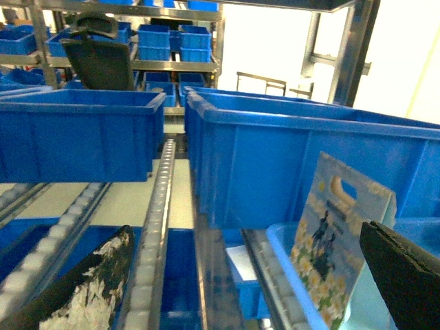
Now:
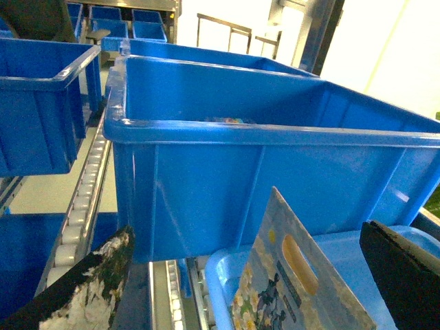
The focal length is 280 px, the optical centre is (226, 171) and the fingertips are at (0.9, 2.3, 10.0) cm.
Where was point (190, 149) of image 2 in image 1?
[260, 131]
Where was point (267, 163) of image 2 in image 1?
[313, 146]
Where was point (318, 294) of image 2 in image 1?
[358, 202]
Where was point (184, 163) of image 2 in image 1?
[255, 142]
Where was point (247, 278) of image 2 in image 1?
[302, 229]
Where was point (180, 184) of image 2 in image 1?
[251, 161]
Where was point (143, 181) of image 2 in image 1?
[226, 154]
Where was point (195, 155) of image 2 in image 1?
[263, 136]
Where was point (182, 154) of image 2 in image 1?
[254, 134]
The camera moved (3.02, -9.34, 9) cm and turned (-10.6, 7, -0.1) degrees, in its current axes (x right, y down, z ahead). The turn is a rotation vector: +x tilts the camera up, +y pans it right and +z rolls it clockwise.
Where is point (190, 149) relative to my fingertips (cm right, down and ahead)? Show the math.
In image 1: (260, 131)
Lens distortion: small
With the camera's turn undone = (260, 131) rotated by (10.6, -7, 0.1) degrees = (226, 77)
Parallax in y = 77 - 149 = -72 px
Pixels from centre = 77 - 171 = -94 px
Depth = (focal length · move down - pixels from centre · move ahead) / parallax = (280 · (-9.34) - (-94) · 9) / (-72) = (-2615.2 - (-846)) / (-72) = -1769.2 / (-72) = 24.6 cm
Right of the camera = (x - centre x) · depth / focal length = (190 - 226) · 24.6 / 280 = -3.2 cm
Down from the camera = (y - centre y) · depth / focal length = (149 - 171) · 24.6 / 280 = -1.9 cm
Offset = (right, down, depth) - fingertips = (-3.2, -1.9, 24.6) - (0.9, 2.3, 10.0) = (-4.1, -4.2, 14.6) cm
Would the fingertips close on that exact spot? no
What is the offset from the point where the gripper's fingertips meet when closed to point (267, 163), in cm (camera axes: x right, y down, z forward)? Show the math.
In image 1: (313, 146)
Lens distortion: small
With the camera's turn undone = (313, 146) rotated by (10.6, -7, 0.1) degrees = (279, 94)
Parallax in y = 94 - 163 = -69 px
Pixels from centre = 94 - 171 = -77 px
Depth = (focal length · move down - pixels from centre · move ahead) / parallax = (280 · (-9.34) - (-77) · 9) / (-69) = (-2615.2 - (-693)) / (-69) = -1922.2 / (-69) = 27.9 cm
Right of the camera = (x - centre x) · depth / focal length = (267 - 226) · 27.9 / 280 = 4.1 cm
Down from the camera = (y - centre y) · depth / focal length = (163 - 171) · 27.9 / 280 = -0.8 cm
Offset = (right, down, depth) - fingertips = (4.1, -0.8, 27.9) - (0.9, 2.3, 10.0) = (3.2, -3.1, 17.9) cm
Would the fingertips close on that exact spot? no
